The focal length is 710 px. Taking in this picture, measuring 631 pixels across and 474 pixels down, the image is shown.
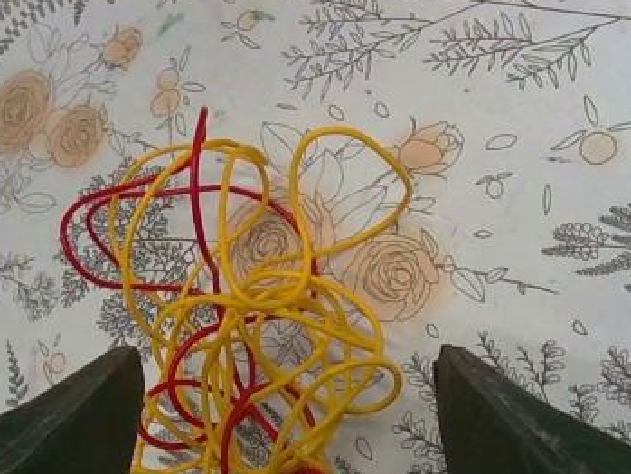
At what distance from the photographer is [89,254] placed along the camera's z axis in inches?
10.06

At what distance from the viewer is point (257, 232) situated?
0.228m

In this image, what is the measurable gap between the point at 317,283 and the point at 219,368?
0.040 m

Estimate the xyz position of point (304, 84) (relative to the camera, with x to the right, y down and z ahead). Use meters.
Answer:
(-0.004, -0.050, 0.238)

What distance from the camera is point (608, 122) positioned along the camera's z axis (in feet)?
0.628

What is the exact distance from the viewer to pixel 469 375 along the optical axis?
12.3cm

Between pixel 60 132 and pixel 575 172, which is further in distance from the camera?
pixel 60 132

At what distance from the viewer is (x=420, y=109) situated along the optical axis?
0.711ft

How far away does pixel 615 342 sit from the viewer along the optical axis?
17.3cm

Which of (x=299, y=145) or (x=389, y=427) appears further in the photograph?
(x=299, y=145)

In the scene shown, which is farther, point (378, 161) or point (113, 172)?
point (113, 172)

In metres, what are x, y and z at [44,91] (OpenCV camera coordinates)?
(-0.113, -0.061, 0.295)

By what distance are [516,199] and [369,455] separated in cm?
8.0

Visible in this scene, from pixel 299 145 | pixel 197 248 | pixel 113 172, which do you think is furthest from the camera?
pixel 113 172

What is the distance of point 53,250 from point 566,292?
182 mm

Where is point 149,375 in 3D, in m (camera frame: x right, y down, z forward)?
(-0.054, 0.045, 0.227)

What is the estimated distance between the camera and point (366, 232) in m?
0.210

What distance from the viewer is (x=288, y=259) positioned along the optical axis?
8.56 inches

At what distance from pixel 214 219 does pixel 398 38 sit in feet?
0.272

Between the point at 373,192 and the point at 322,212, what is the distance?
0.056 ft

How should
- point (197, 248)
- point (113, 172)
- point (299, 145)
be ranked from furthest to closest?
point (113, 172) → point (197, 248) → point (299, 145)

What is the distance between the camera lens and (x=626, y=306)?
0.175 m

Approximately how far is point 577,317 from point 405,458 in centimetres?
5.7
